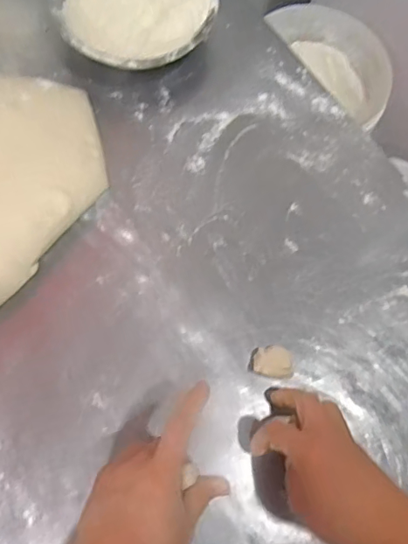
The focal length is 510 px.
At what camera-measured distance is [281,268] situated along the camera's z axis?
52.5 centimetres

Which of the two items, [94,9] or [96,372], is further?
[94,9]

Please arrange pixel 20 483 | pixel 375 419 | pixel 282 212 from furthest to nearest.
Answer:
pixel 282 212 > pixel 375 419 > pixel 20 483

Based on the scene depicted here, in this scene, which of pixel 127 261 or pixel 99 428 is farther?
pixel 127 261

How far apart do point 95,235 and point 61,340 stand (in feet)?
0.365

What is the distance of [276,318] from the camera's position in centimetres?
51.1

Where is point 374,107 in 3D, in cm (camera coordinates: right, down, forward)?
(27.5, -26.7, 84.1)

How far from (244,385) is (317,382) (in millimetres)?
70

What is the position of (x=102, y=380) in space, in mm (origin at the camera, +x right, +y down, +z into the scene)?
(-96, 102, 475)

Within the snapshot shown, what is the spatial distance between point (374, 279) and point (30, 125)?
380 millimetres

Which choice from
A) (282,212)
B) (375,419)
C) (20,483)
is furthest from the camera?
(282,212)

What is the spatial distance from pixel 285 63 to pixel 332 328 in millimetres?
314

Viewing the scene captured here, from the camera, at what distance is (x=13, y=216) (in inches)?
18.32

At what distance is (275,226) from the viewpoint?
53.8cm

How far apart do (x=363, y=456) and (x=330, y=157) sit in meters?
0.317

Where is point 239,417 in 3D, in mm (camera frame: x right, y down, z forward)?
(33, 135, 474)

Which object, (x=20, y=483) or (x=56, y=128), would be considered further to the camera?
(x=56, y=128)

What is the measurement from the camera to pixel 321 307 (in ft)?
1.701

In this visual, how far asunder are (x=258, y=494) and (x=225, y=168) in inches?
12.83

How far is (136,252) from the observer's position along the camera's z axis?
0.512m

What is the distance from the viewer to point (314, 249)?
53.5cm

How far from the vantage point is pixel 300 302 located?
0.519 m

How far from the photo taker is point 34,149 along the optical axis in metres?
0.488
